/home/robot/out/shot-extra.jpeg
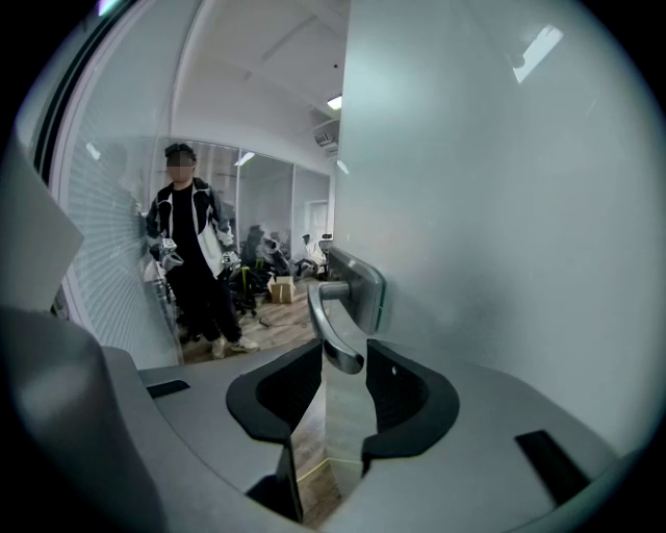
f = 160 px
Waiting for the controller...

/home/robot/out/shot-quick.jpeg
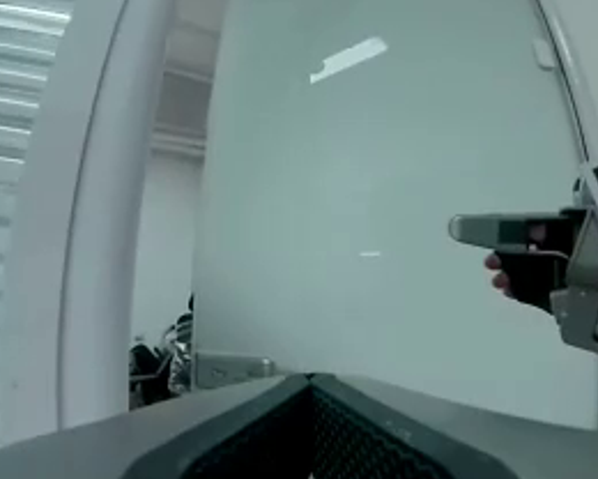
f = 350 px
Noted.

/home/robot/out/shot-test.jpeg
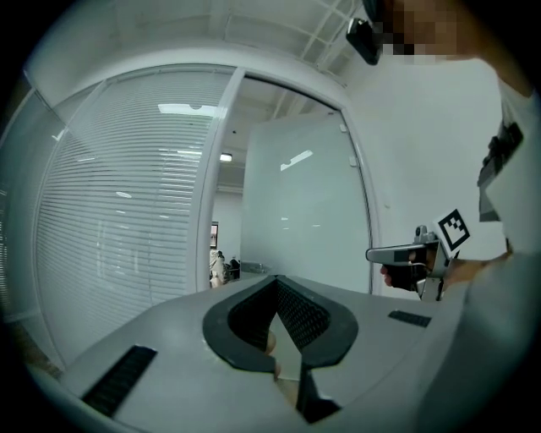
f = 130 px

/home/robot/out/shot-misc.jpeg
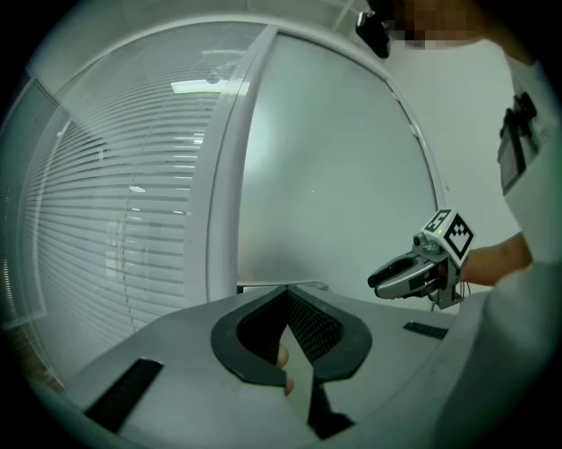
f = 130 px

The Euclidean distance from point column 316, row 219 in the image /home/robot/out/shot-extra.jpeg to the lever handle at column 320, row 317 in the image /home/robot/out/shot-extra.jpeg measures 4.06 meters.
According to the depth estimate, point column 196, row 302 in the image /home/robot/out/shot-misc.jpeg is 0.16 meters from the camera.
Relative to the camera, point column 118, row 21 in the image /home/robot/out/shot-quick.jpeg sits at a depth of 0.19 meters.
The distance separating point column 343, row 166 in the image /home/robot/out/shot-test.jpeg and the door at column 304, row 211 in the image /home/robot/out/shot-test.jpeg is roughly 0.41 meters.
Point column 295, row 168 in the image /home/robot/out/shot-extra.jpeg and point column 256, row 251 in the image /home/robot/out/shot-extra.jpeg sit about 2.06 meters from each other.
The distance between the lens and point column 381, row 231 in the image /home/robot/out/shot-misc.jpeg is 0.31 meters.
